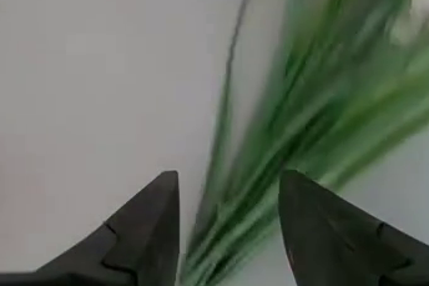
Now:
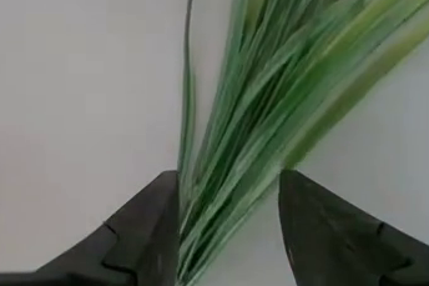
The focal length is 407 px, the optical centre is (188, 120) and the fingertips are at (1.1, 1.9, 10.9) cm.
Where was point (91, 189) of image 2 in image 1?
[113, 188]
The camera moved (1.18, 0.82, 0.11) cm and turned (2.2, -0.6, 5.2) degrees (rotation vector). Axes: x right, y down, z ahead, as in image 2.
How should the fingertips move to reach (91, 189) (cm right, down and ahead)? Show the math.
In image 1: (113, 188)
Lens distortion: small
With the camera's turn undone = (113, 188) rotated by (-2.2, 0.6, -5.2) degrees = (124, 210)
Disparity in x = 124 - 91 = 33 px
Pixels from centre = 124 - 188 = -64 px
Depth = (focal length × move right - pixels from centre × move ahead) / disparity = (407 × 1.18 - (-64) × 0.11) / 33 = (480.26 - (-7.04)) / 33 = 487.3 / 33 = 14.8 cm
Right of the camera = (x - centre x) × depth / focal length = (91 - 188) × 14.8 / 407 = -3.5 cm
Down from the camera = (y - centre y) × depth / focal length = (189 - 120) × 14.8 / 407 = 2.5 cm
From the fingertips = (right, down, depth) - fingertips = (-3.5, 2.5, 14.8) - (1.1, 1.9, 10.9) = (-4.6, 0.6, 3.9) cm
Between the fingers? no
